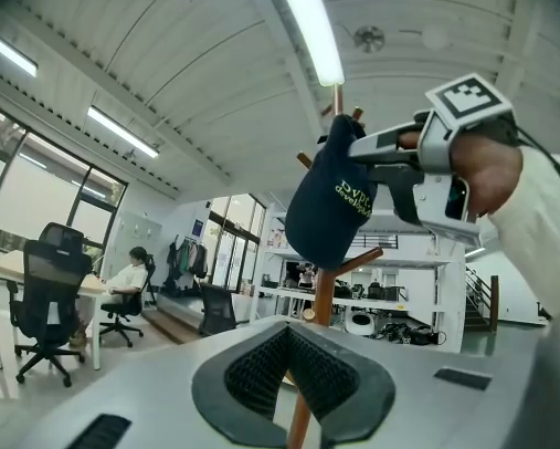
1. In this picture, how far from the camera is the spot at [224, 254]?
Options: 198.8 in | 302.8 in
198.8 in
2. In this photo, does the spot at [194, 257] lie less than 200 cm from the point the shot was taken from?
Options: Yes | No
No
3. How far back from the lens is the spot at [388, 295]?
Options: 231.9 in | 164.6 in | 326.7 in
164.6 in
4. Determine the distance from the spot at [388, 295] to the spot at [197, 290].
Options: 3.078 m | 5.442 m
5.442 m
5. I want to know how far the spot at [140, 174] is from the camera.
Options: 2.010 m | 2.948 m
2.948 m
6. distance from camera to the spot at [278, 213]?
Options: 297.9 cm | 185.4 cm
185.4 cm
